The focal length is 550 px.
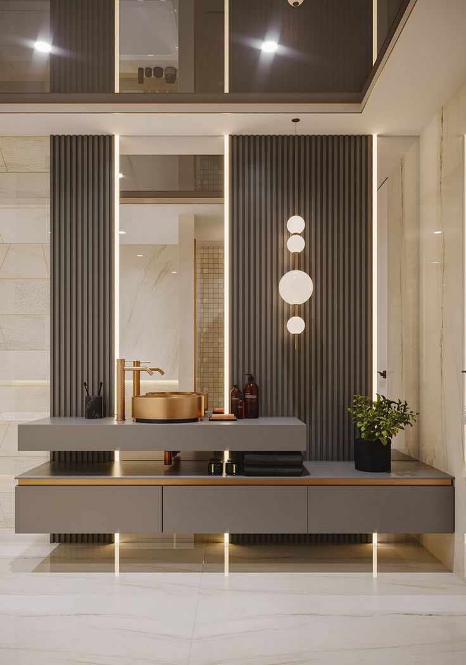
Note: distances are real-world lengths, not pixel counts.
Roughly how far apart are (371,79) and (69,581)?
2976mm

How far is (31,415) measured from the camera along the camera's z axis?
134 inches

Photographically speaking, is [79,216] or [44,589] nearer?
[44,589]

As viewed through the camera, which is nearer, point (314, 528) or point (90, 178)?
point (314, 528)

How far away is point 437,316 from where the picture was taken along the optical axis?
3.06 metres

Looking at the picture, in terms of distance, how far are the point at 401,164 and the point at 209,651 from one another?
2850 mm

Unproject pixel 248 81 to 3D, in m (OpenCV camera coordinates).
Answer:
(0.09, -1.39, 3.01)

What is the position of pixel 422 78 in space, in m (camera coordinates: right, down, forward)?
(0.92, -1.23, 2.66)

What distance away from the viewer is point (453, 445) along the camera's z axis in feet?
9.43

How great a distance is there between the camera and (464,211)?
9.00 ft

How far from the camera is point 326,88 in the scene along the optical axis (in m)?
3.03

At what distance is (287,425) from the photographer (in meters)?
2.92

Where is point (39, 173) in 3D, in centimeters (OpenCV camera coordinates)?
(-121, -99, 341)

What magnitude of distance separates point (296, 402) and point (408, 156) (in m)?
1.67

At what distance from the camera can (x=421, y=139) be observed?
331 cm

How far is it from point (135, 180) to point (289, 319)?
1.28 m

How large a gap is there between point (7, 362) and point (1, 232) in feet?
2.68

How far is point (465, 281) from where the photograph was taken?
272cm

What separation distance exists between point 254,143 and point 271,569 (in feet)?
8.17

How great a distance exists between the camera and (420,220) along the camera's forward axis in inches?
131

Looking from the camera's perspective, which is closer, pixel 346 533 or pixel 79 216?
pixel 346 533
